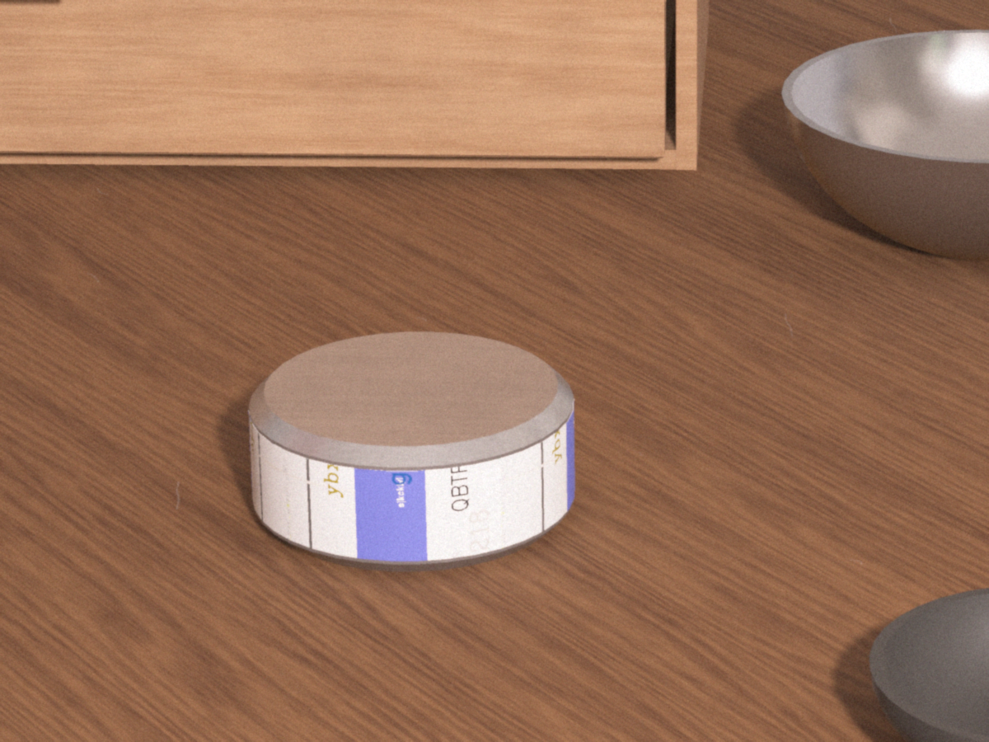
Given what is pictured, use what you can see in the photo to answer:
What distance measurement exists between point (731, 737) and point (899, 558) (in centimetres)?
10.7

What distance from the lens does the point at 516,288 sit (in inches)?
47.21

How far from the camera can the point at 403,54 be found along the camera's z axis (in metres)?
1.27

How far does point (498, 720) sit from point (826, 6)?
568 mm

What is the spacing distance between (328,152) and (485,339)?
0.23 m

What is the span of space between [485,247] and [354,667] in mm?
287

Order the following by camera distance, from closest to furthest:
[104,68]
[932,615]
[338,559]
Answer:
[932,615]
[338,559]
[104,68]

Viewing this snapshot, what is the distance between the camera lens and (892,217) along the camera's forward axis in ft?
3.91

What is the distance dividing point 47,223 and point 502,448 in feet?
0.96

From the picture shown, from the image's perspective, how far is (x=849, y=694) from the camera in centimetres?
95.1

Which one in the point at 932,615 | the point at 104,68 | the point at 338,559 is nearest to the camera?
the point at 932,615

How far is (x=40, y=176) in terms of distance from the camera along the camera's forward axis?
1299 mm

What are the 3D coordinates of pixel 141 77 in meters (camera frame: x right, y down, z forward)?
(-0.114, -0.094, 1.283)

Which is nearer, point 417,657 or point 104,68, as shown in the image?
point 417,657

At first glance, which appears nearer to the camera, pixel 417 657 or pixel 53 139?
pixel 417 657

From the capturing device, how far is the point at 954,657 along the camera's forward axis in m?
0.94

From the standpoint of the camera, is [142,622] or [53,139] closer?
[142,622]

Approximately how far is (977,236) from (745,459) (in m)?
0.14

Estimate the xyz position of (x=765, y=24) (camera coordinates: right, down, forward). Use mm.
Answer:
(98, -125, 1435)

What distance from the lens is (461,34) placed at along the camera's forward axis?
1.27 metres

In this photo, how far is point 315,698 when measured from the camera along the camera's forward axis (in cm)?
95.4

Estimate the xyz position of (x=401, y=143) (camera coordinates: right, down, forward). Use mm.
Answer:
(-30, -74, 1285)

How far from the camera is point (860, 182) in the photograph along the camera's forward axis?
118.8 cm
